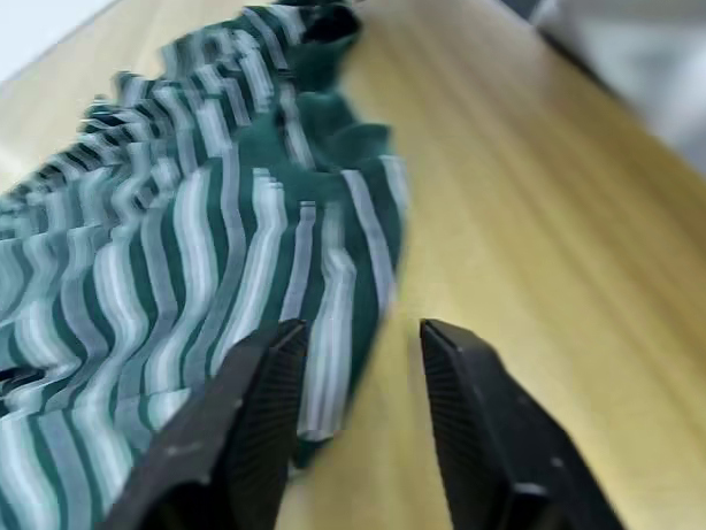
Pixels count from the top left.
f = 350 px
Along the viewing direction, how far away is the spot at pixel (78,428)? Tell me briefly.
Close to 12.0cm.
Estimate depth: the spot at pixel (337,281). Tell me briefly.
Somewhere near 12.1cm.
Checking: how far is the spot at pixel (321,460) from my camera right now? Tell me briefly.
It's 10.2cm away.
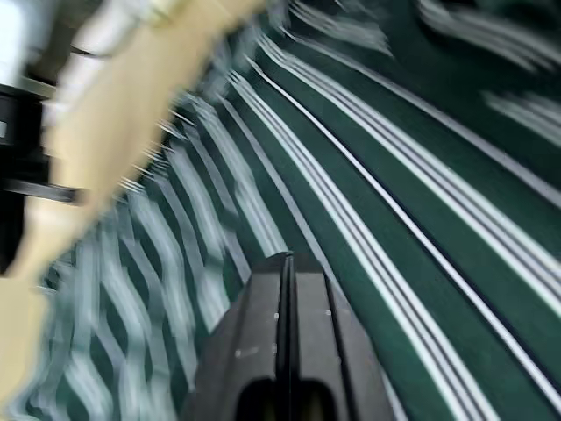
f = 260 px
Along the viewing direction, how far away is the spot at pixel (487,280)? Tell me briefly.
Close to 9.5cm.
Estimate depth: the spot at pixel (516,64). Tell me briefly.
Somewhere near 10.8cm.
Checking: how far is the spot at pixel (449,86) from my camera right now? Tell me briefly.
It's 12.4cm away.
